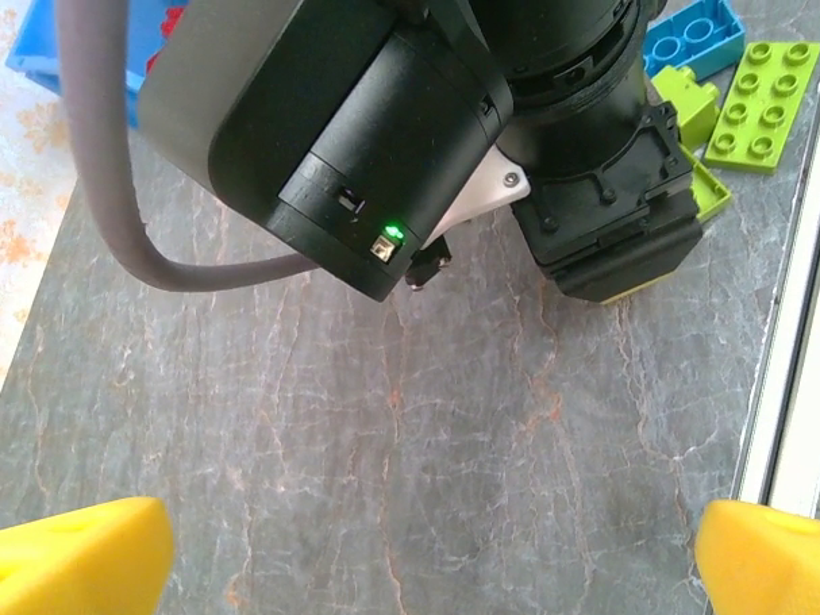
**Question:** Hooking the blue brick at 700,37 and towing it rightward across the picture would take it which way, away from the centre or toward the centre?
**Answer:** away from the centre

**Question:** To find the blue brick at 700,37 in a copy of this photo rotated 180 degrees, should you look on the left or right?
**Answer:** left

